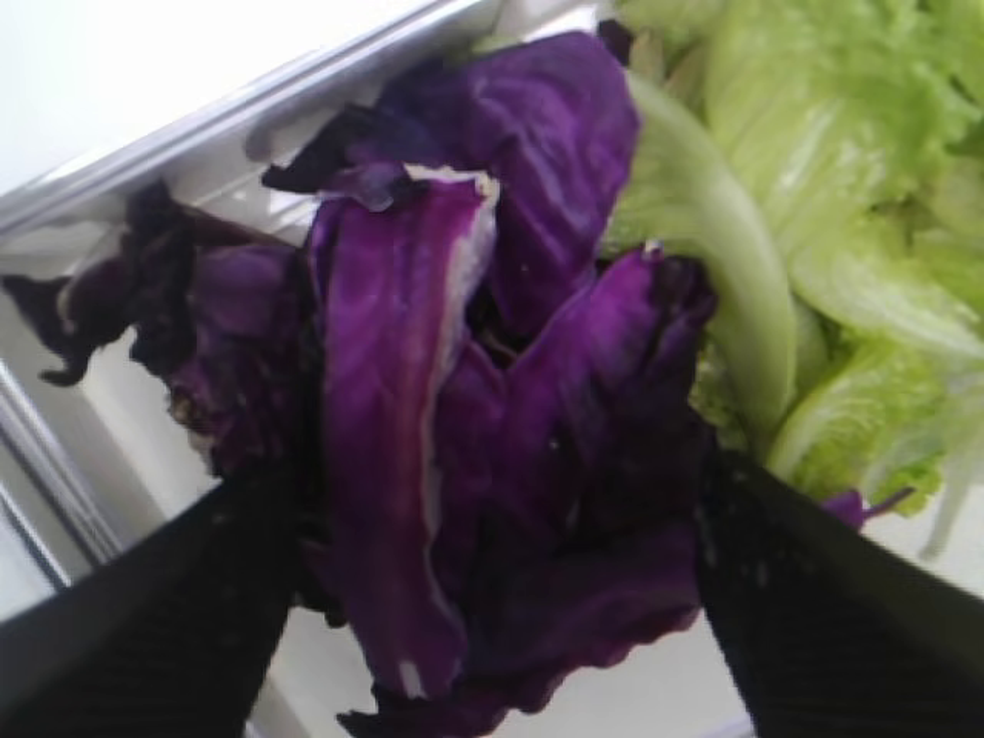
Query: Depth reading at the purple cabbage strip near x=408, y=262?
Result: ~12.4 centimetres.
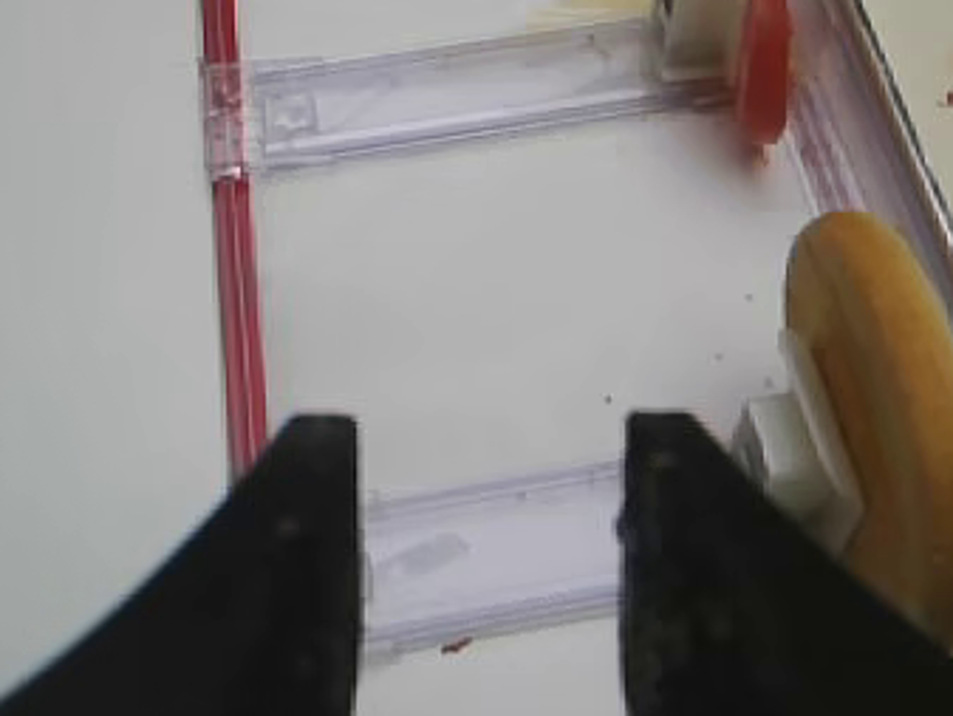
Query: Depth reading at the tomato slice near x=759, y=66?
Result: ~35.9 centimetres.
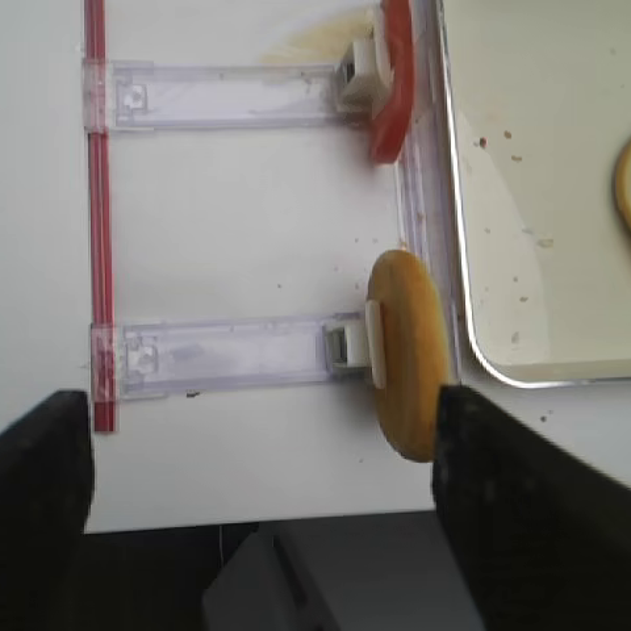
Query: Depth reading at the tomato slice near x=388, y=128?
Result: ~30.4 centimetres.
